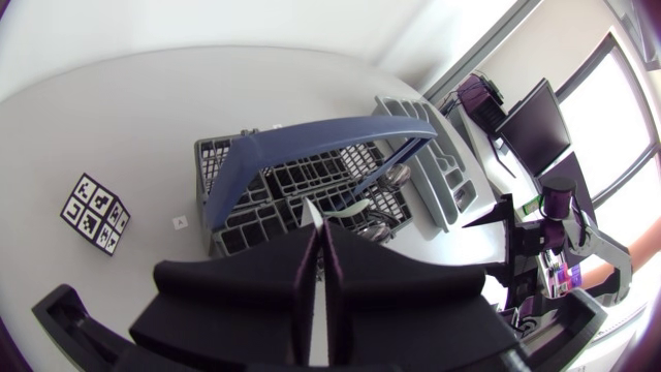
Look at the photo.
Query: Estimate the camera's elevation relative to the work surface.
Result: 294 mm.
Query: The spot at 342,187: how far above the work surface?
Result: 121 mm.
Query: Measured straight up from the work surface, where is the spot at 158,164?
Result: 0 mm.
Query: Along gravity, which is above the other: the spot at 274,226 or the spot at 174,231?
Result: The spot at 274,226.
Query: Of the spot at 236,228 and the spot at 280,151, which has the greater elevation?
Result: The spot at 280,151.
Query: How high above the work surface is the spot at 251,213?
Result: 119 mm.
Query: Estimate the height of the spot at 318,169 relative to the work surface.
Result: 118 mm.
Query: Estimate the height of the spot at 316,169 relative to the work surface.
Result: 118 mm.
